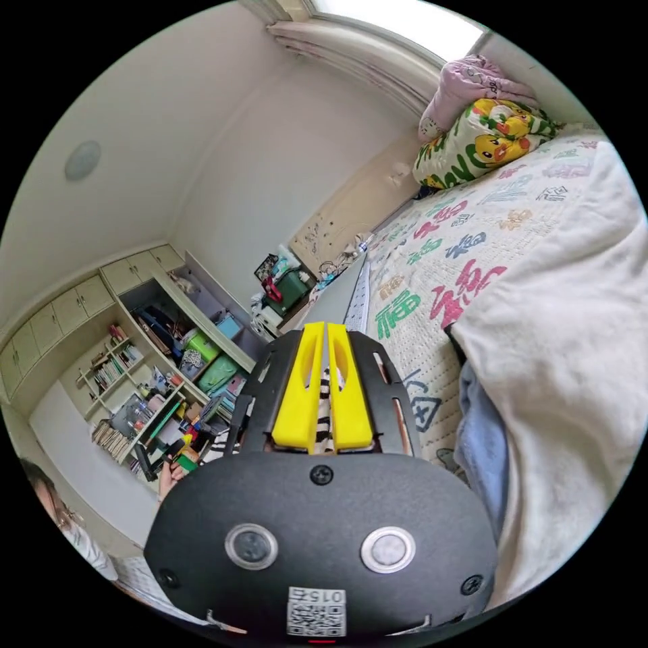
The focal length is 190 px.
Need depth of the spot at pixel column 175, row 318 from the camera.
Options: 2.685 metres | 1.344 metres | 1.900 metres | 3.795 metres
2.685 metres
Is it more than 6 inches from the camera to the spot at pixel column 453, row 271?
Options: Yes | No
Yes
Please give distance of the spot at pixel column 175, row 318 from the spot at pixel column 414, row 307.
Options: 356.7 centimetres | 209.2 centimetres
356.7 centimetres
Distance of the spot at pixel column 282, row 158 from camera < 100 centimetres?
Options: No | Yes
No
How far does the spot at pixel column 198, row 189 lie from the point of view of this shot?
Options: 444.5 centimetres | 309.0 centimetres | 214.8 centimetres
214.8 centimetres
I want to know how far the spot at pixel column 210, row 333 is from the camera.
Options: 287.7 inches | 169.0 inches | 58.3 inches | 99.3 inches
99.3 inches
